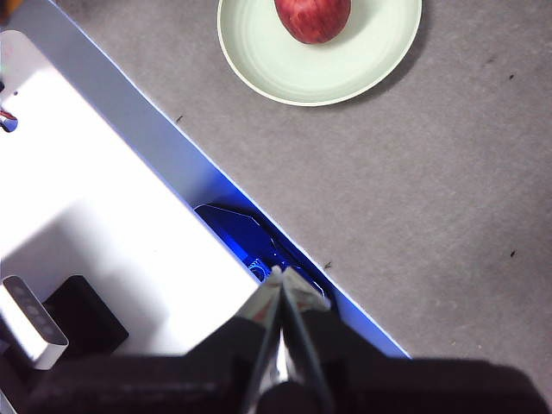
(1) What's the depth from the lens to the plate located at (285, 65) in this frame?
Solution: 40.7 cm
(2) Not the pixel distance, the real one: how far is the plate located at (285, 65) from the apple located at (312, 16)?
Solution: 6.6 cm
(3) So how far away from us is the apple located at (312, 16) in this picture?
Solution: 34.9 cm
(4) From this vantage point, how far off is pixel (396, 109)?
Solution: 38.4 cm
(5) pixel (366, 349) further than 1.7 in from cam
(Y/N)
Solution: Y
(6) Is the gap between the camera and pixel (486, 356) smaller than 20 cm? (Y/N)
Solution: N
